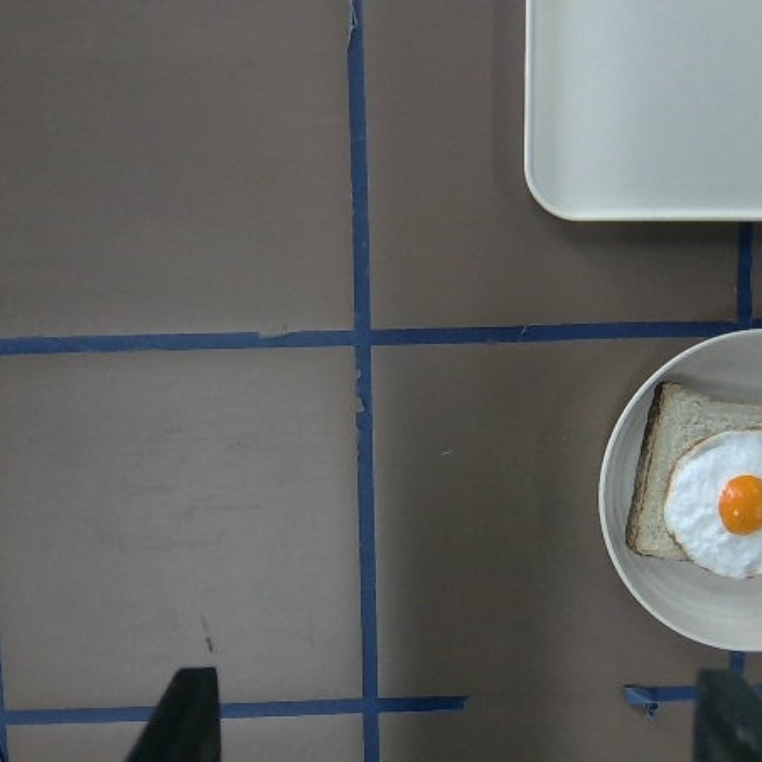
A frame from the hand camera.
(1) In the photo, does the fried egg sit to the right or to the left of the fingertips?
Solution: right
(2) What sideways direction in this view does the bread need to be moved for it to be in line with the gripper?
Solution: left
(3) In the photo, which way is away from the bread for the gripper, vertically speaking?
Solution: down
